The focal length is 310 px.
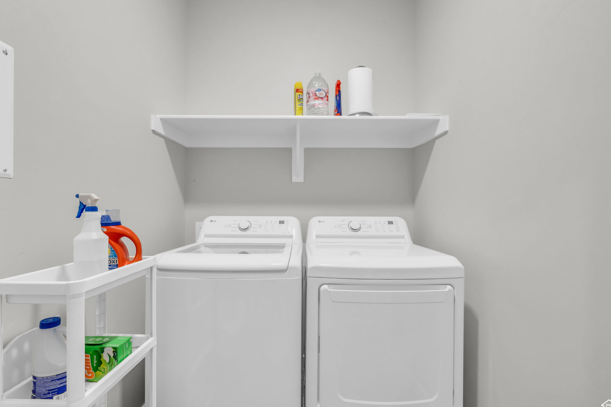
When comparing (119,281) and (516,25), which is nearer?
(119,281)

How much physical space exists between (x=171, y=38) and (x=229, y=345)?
1574 millimetres

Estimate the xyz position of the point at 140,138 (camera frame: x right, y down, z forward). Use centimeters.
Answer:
(-73, -29, 137)

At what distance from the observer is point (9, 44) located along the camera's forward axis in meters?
0.78

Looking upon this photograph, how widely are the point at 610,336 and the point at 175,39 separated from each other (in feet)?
7.01

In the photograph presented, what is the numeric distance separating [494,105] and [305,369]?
3.99 ft

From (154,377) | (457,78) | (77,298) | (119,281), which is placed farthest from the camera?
(457,78)

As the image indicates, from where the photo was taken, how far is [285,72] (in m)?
1.89

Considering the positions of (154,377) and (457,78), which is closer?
(154,377)

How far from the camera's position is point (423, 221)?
1756 mm

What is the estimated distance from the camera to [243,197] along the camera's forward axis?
1909mm

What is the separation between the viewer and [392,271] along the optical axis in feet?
3.58

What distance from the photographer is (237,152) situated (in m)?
1.90

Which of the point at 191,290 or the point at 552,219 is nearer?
the point at 552,219

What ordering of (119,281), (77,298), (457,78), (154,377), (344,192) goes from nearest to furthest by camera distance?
1. (77,298)
2. (119,281)
3. (154,377)
4. (457,78)
5. (344,192)

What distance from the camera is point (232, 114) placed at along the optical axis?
6.22ft

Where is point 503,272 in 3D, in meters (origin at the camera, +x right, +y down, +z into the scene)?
(0.70, 0.25, 1.11)

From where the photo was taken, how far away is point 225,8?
6.19 ft

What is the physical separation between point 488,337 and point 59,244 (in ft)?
4.98

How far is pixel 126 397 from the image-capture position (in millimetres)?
1294

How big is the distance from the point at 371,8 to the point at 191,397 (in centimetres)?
219

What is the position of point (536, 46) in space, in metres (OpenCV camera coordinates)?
(0.72, -0.49, 0.98)

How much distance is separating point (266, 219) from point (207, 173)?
53cm
